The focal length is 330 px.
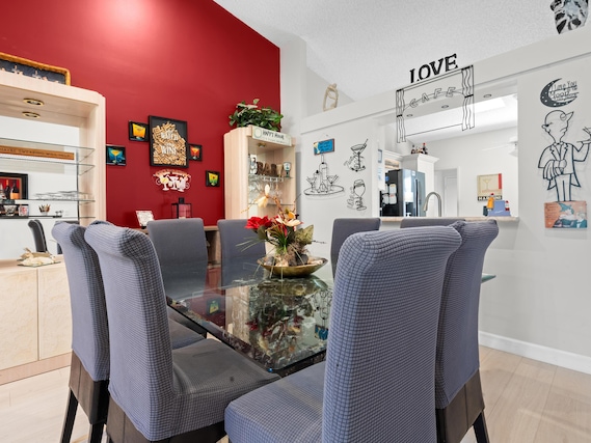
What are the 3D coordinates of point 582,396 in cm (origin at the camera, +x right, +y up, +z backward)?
(167, -102, -200)

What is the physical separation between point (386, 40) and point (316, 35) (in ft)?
2.81

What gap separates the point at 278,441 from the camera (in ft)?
2.59

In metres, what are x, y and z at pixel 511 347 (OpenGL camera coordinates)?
(1.66, -0.97, -2.62)

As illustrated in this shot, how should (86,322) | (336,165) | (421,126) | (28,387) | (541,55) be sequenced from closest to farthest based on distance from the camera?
(86,322) < (28,387) < (541,55) < (336,165) < (421,126)

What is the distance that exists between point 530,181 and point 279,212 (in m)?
1.99

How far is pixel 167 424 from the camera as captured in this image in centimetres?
84

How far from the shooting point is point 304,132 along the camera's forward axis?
422cm

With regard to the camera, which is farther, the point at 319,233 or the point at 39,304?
the point at 319,233

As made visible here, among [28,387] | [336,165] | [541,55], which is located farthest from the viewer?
[336,165]

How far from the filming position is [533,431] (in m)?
1.68

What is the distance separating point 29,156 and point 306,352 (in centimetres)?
268

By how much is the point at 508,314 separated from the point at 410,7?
3.01 metres

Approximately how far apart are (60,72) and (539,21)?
169 inches

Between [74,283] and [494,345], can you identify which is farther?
[494,345]

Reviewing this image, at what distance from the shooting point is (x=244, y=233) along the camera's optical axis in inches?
107

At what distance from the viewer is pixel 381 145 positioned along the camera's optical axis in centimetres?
381

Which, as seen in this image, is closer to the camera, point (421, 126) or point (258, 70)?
point (258, 70)

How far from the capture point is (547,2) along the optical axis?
3006 millimetres

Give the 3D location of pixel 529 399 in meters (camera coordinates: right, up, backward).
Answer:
(1.34, -1.03, -1.97)

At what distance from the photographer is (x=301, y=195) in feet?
14.2

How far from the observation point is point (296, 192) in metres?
4.34

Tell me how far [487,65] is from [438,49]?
1.42 metres
